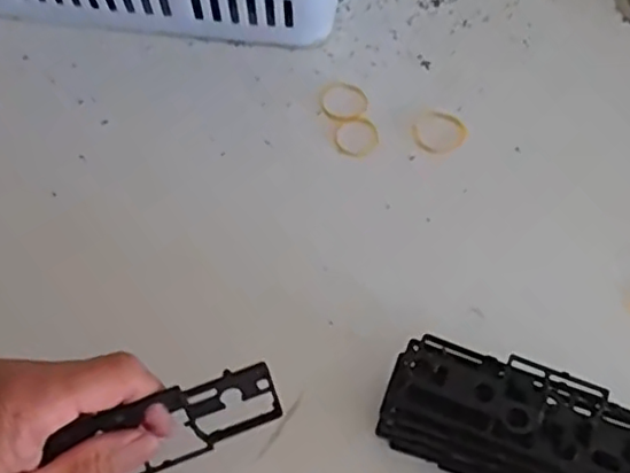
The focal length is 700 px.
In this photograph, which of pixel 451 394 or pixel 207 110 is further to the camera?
pixel 207 110

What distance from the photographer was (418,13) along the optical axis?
510 mm

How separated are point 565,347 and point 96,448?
23.9 centimetres

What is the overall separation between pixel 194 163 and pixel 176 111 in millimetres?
46

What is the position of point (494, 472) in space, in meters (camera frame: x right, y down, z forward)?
(0.081, 0.107, 0.311)

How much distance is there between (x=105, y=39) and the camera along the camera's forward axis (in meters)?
0.483

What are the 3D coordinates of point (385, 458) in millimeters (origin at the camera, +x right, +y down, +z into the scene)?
(33, 106, 330)

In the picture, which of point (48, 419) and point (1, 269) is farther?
point (1, 269)

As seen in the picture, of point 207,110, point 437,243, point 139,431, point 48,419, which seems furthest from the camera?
point 207,110

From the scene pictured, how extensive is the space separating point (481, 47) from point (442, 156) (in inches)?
4.26

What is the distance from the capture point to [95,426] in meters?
0.284

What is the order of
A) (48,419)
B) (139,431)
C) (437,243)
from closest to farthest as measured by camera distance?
(48,419)
(139,431)
(437,243)

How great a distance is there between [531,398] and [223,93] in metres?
0.273

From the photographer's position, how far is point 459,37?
1.631 ft

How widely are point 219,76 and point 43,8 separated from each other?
12.8 cm

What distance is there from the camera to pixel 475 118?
1.465 ft

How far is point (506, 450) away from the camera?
29.6 cm

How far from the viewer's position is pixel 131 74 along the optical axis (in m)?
0.472

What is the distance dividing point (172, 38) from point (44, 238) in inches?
6.52

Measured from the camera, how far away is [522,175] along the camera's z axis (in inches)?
16.71

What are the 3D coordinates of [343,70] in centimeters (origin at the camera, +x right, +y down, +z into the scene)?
(2.0, -11.1, 47.2)

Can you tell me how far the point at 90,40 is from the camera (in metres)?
0.484

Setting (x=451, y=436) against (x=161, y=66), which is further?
(x=161, y=66)
